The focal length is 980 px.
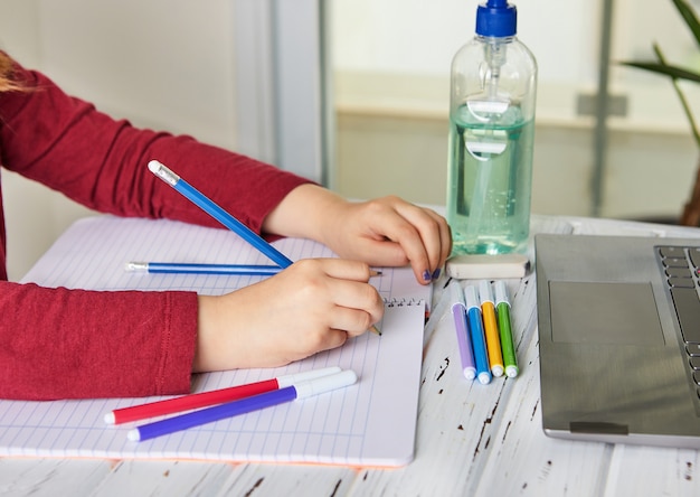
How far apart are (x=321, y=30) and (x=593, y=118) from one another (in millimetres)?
531

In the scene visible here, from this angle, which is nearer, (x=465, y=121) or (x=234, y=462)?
(x=234, y=462)

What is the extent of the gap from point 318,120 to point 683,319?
1.18m

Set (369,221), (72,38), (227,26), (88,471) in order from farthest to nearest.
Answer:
1. (227,26)
2. (72,38)
3. (369,221)
4. (88,471)

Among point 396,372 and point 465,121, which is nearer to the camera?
point 396,372

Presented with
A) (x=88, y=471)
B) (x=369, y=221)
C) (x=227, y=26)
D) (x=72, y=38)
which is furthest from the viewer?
(x=227, y=26)

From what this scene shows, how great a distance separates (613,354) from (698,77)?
601 mm

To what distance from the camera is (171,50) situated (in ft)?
5.43

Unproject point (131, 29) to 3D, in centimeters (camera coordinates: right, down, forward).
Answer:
(-35, -35, 156)

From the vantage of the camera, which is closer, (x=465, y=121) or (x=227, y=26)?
(x=465, y=121)

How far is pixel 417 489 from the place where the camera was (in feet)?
1.95

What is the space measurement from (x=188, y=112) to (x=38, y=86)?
0.72m

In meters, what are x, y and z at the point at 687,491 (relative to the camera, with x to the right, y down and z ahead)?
(0.20, 0.15, 0.59)

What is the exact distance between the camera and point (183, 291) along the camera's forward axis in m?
0.75

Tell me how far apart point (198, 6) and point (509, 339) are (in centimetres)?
111

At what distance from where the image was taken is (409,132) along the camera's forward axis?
1897 millimetres

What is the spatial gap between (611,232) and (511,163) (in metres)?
0.15

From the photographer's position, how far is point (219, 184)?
3.20 feet

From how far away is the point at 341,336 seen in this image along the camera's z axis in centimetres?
73

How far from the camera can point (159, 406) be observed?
0.66 meters

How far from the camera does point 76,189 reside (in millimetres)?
1022

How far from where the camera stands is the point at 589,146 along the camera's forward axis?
1844 mm

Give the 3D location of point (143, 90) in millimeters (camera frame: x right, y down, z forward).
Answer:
(-344, -264, 1625)
